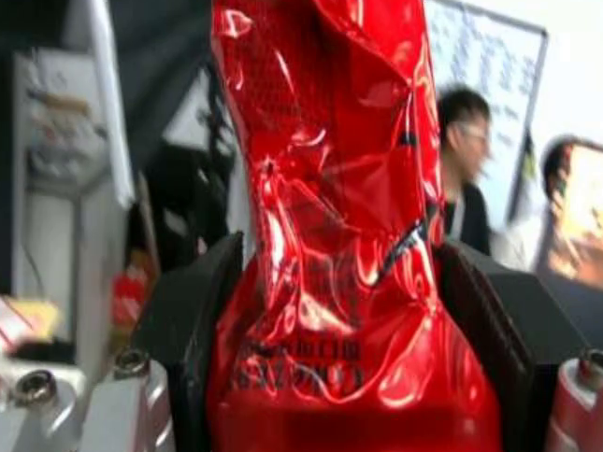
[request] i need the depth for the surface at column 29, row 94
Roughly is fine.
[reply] 913 millimetres
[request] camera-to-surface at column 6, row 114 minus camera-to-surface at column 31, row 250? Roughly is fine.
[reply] -193 millimetres
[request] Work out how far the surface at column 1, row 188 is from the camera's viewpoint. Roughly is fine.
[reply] 850 millimetres
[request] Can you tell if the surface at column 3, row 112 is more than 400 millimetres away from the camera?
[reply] yep
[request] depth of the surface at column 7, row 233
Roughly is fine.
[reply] 873 millimetres
